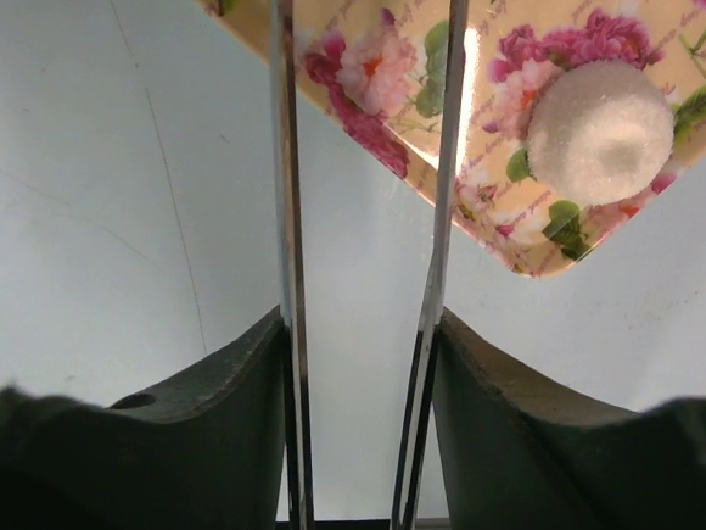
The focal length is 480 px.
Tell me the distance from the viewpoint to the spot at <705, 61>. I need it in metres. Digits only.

0.188

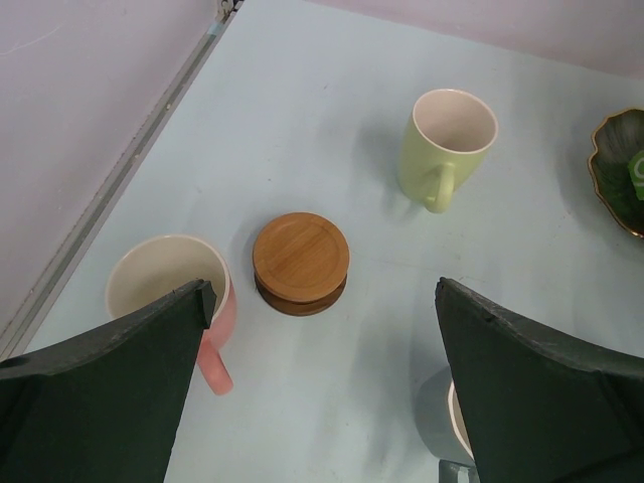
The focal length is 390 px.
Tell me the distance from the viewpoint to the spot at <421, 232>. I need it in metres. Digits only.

0.423

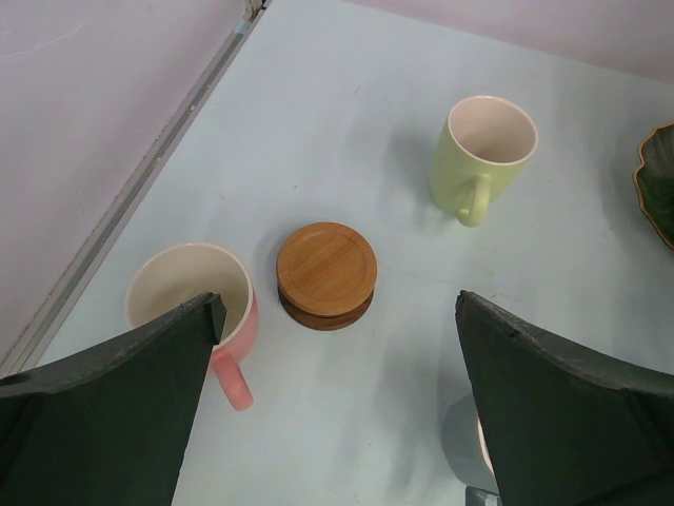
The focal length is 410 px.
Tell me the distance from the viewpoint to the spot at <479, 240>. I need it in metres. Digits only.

0.426

